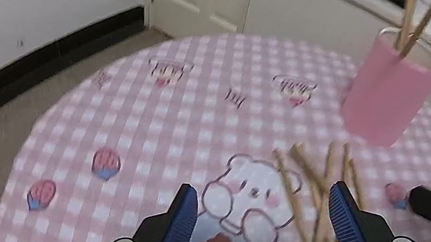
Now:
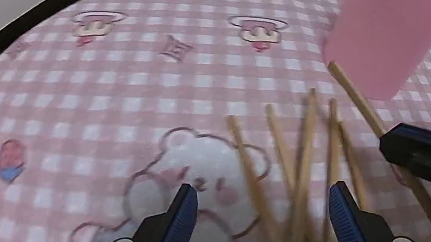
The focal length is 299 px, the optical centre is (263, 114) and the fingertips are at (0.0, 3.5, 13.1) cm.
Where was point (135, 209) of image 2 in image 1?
[210, 205]
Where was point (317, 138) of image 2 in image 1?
[335, 169]
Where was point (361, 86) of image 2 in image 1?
[368, 135]
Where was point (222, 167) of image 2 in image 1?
[269, 182]
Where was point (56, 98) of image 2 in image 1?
[143, 123]
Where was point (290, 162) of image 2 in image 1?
[316, 183]
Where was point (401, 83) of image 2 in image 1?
[399, 134]
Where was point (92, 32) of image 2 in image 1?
[167, 76]
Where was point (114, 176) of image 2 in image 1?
[194, 182]
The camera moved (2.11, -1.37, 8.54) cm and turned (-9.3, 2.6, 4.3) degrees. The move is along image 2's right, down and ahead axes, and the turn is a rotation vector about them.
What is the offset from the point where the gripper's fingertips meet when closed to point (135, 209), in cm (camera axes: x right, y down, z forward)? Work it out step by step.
In image 1: (210, 205)
Lens distortion: too large to triangulate
Depth by eye ≈ 14.6 cm
Right of the camera ≈ -7.0 cm
Down from the camera ≈ 5.2 cm
From the fingertips = (right, down, depth) − fingertips = (-7.0, 5.2, 14.6) − (0.0, 3.5, 13.1) = (-7.0, 1.7, 1.5) cm
Would the fingertips close on that exact spot? no
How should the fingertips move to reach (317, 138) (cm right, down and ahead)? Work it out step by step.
In image 1: (335, 169)
Lens distortion: too large to triangulate
Depth by eye ≈ 20.1 cm
Right of the camera = (x − centre x) × depth ÷ focal length = (317 − 263) × 20.1 ÷ 299 = 3.6 cm
Down from the camera = (y − centre y) × depth ÷ focal length = (138 − 114) × 20.1 ÷ 299 = 1.6 cm
From the fingertips = (right, down, depth) − fingertips = (3.6, 1.6, 20.1) − (0.0, 3.5, 13.1) = (3.6, -1.9, 7.0) cm
Would the fingertips close on that exact spot? no
